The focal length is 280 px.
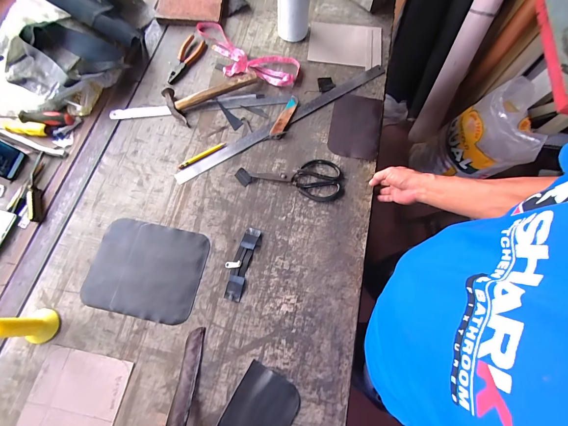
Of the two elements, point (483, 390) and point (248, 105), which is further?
point (248, 105)

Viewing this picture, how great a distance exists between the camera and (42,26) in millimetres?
677

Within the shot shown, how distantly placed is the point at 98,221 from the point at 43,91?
0.362m

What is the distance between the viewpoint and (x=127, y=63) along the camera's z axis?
0.748 m

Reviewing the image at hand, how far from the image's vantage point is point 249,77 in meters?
0.743

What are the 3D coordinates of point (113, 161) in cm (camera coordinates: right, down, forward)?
(-41.8, -12.6, 68.7)

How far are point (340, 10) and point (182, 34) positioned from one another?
49.2cm

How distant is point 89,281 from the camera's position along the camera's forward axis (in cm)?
58.1

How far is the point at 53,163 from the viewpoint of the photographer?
685mm

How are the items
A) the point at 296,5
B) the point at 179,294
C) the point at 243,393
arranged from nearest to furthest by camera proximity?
1. the point at 243,393
2. the point at 179,294
3. the point at 296,5

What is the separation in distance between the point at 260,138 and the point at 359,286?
0.426 metres

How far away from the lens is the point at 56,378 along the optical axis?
1.719ft

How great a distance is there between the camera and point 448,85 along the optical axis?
1.580 meters

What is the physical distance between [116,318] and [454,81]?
187.8cm

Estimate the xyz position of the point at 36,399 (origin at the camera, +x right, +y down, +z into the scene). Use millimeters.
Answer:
(-454, 341, 515)

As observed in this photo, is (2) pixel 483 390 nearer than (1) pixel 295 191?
Yes

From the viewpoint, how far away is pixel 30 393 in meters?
0.519

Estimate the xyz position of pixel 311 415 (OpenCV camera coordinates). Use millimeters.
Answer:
(51, 369, 512)

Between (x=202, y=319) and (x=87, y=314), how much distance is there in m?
0.230

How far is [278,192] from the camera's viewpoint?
662 millimetres

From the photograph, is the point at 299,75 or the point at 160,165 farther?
the point at 299,75

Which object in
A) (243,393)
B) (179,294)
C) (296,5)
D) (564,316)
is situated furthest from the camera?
(296,5)

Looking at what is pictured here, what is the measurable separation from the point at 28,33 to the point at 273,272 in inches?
31.82
